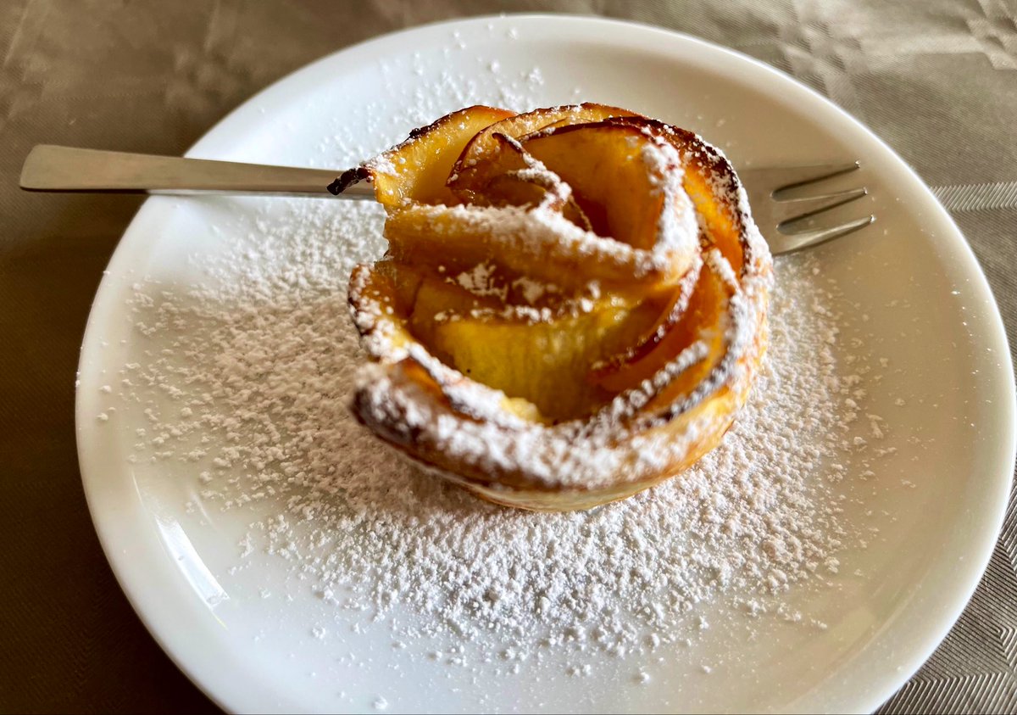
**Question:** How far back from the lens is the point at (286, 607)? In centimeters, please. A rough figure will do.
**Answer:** 15 centimeters

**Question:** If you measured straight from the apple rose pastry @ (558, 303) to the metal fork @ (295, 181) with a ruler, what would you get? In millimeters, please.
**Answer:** 82 millimeters

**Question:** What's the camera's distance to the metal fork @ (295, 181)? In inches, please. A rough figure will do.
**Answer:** 8 inches

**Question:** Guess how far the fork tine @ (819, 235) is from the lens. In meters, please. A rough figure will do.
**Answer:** 0.19 meters

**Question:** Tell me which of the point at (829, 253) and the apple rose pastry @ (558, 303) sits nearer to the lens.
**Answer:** the apple rose pastry @ (558, 303)

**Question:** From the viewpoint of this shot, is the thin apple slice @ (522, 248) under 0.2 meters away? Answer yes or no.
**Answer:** yes

